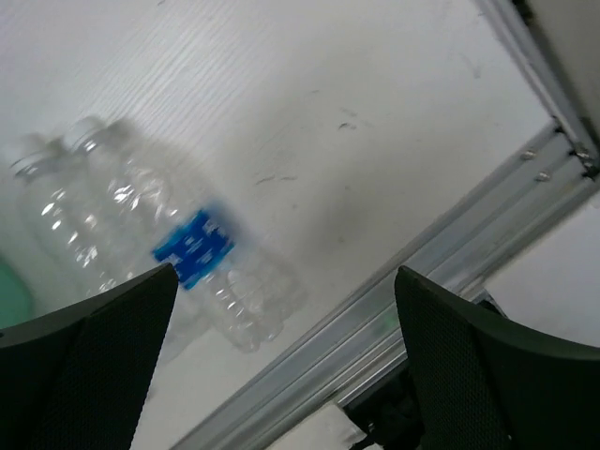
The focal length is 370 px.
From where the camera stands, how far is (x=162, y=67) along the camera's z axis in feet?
0.978

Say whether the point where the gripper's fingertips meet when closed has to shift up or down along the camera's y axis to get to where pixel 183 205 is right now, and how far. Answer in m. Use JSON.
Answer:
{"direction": "up", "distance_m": 0.039}

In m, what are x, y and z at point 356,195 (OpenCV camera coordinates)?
(0.052, -0.033, 0.343)

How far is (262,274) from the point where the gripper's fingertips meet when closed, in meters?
0.211

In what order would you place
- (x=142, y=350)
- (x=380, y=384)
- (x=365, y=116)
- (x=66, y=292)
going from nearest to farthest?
1. (x=142, y=350)
2. (x=365, y=116)
3. (x=66, y=292)
4. (x=380, y=384)

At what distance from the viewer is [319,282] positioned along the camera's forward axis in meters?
0.364

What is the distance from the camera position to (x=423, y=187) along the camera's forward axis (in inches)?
13.62

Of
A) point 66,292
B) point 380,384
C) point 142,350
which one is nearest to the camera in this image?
point 142,350

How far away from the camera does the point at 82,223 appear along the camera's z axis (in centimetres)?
32.8

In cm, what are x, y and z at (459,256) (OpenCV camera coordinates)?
(16.1, 2.6, 37.0)

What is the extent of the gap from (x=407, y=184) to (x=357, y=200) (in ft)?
0.161

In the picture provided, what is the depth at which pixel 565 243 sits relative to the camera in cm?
37.2

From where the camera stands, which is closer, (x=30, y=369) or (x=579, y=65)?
(x=30, y=369)

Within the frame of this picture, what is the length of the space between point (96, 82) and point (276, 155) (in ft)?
0.518

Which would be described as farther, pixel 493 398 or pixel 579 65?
pixel 579 65

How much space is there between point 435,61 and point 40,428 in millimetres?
349

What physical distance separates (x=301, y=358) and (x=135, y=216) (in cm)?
21.9

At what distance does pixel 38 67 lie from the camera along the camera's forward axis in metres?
0.290

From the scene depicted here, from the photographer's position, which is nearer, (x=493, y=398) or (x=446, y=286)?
(x=493, y=398)

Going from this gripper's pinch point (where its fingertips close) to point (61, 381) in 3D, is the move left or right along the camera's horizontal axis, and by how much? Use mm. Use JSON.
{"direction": "left", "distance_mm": 46}

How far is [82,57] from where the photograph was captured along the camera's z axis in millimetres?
291

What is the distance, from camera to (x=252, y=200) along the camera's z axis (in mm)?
335

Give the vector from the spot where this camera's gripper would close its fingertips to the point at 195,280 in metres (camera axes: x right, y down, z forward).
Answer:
(-0.077, 0.023, 0.142)

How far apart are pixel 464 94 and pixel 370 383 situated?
0.309 m

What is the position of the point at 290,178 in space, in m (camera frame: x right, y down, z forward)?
(-0.009, -0.047, 0.333)

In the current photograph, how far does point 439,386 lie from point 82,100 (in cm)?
33.2

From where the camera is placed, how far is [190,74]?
0.989 ft
